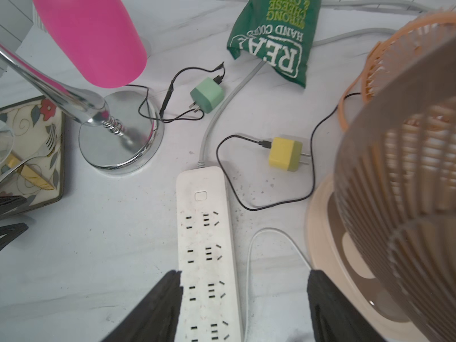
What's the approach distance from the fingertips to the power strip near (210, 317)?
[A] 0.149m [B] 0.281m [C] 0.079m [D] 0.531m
C
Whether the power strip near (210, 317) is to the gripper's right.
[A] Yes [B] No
B
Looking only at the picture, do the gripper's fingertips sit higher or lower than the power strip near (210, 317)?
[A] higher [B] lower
A
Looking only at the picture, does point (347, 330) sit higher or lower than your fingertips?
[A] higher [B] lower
B
